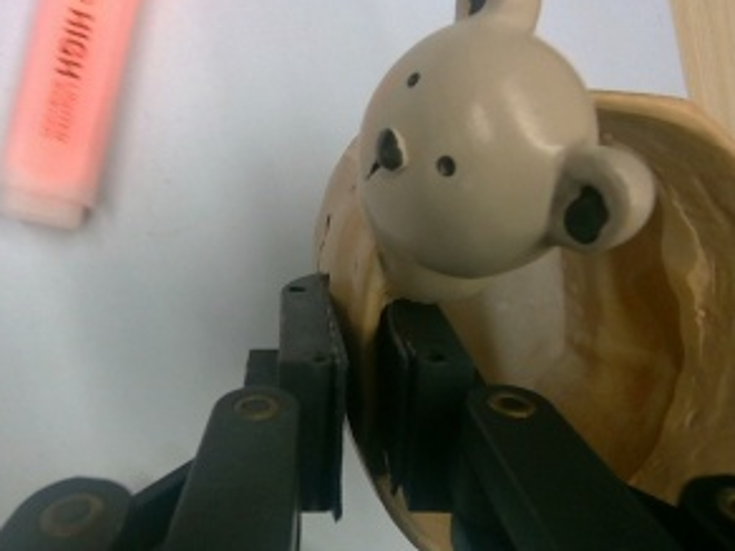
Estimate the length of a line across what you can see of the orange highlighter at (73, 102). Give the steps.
True size ≈ 2.5 cm
Edges: (19, 90), (113, 111)
Size in the image = √((113 - 19)² + (111 - 90)²) = 96 px
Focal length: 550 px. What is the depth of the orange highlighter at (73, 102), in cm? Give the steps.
Distance = focal length × true size / size in the image = 550 × 2.5 / 96 = 14.3 cm
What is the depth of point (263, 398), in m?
0.072
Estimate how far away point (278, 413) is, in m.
0.069
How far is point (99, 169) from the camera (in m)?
0.153
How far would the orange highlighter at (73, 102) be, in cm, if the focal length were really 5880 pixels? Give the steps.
Distance = focal length × true size / size in the image = 5880 × 2.5 / 96 = 153.1 cm
